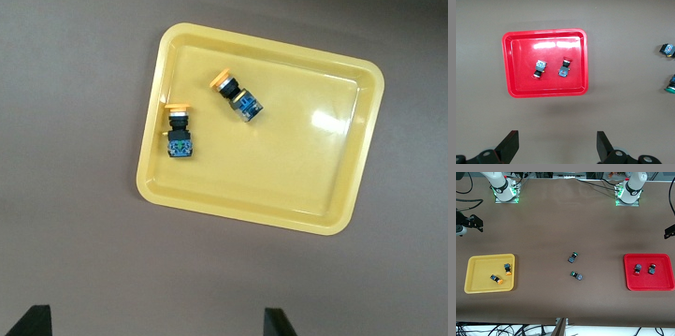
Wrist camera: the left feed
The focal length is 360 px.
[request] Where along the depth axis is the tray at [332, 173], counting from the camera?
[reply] I'd estimate 56.8 cm.
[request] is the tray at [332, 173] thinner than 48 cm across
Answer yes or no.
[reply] yes
